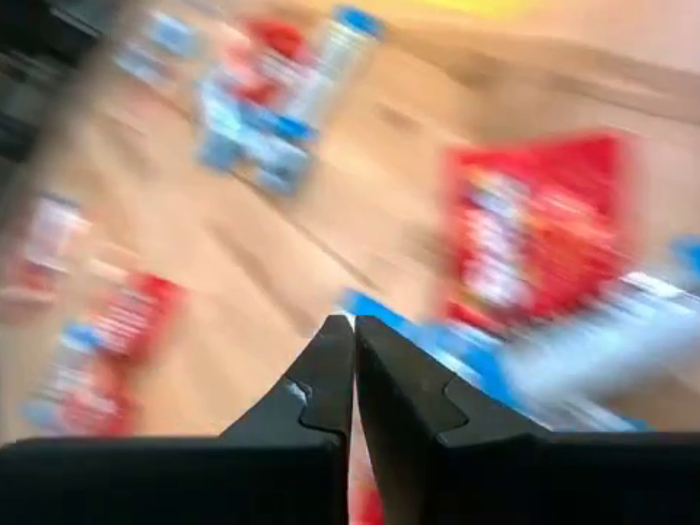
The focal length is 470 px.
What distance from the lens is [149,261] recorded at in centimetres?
30.4

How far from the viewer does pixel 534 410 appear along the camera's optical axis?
167mm

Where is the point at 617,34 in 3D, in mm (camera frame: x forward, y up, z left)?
(188, 88, -102)

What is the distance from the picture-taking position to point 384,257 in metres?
0.214

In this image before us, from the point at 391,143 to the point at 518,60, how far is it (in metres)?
0.064

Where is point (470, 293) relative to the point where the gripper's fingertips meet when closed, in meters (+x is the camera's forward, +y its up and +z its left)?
(0.080, 0.006, -0.044)

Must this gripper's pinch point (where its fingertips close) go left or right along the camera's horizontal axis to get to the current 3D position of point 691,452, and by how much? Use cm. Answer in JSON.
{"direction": "right", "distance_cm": 2.3}

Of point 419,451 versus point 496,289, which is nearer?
point 419,451

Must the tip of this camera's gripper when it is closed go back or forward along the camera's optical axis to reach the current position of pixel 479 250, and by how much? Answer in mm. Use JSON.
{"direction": "forward", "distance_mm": 83}

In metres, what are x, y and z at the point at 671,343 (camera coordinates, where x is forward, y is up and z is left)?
(0.154, -0.025, -0.100)

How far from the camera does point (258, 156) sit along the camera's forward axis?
27.5cm

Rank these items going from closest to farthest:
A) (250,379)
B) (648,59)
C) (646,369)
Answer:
(646,369)
(648,59)
(250,379)

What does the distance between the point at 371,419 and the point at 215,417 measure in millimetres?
174

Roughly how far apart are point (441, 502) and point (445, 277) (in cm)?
14.4

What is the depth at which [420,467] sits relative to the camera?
64 mm

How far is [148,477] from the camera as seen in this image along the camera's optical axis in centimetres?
3.5

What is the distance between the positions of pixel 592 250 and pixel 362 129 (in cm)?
12.1

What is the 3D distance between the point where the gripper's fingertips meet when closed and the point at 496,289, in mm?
92

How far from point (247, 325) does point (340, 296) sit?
0.190 ft

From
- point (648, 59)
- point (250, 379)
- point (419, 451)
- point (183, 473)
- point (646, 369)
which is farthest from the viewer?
point (250, 379)

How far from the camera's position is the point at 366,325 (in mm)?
100

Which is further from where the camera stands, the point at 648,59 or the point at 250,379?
the point at 250,379

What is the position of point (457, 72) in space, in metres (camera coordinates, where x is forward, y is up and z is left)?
(0.220, 0.087, -0.049)

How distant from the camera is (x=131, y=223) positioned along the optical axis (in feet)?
1.076

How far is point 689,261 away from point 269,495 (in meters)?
0.168

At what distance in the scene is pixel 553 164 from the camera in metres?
0.187

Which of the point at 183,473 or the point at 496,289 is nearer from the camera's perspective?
the point at 183,473
